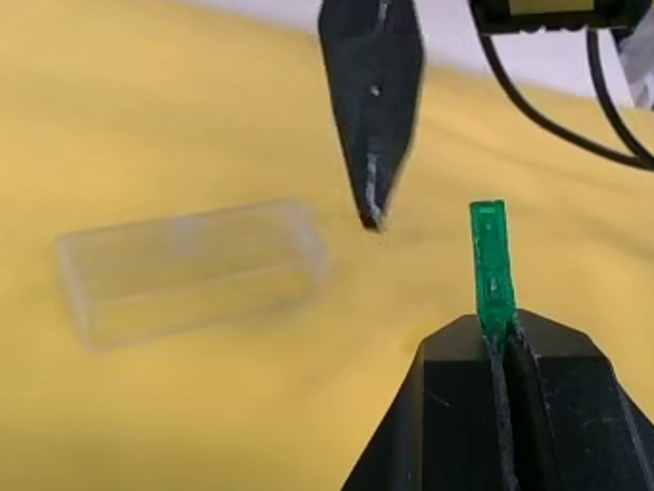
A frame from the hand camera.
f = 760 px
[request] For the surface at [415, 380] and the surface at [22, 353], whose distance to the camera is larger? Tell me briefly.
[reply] Probably the surface at [22, 353].
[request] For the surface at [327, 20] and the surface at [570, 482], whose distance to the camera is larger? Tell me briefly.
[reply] Probably the surface at [327, 20].
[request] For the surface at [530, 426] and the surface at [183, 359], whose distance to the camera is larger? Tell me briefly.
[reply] Probably the surface at [183, 359].
